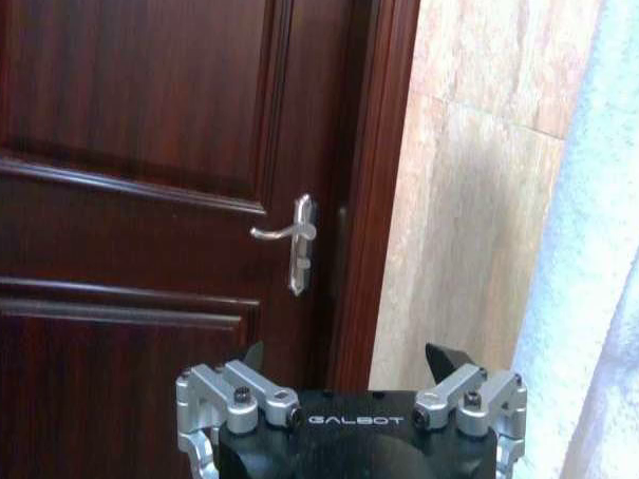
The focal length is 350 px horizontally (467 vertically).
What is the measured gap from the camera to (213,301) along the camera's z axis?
2.046 ft

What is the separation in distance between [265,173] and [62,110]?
31.7cm

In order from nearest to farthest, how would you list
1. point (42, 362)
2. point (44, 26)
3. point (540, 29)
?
point (44, 26) < point (42, 362) < point (540, 29)

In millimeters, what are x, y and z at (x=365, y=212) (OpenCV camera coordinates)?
(78, -34, 566)

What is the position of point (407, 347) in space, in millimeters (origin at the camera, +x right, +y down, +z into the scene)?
(165, 151, 634)

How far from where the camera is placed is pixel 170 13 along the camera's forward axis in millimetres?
555

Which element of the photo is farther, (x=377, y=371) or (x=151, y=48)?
(x=377, y=371)

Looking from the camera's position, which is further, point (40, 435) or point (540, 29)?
point (540, 29)

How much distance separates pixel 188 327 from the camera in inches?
24.30

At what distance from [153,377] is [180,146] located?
0.309 m

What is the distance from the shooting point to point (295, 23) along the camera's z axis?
607 millimetres

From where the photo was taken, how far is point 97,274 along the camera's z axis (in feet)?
1.866

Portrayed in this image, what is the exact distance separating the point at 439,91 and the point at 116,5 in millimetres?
536

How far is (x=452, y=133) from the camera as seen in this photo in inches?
24.07

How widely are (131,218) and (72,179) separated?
0.093 m

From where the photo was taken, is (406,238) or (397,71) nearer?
(397,71)

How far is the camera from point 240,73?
593 mm

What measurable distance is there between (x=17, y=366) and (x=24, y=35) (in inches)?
15.05

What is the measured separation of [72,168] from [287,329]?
1.348 ft

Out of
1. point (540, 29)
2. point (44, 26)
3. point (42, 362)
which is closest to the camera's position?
point (44, 26)

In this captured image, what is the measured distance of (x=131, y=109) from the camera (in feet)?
1.822

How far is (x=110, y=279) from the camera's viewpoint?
0.575 metres

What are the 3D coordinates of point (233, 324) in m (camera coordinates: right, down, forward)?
(-0.158, 0.118, 0.639)
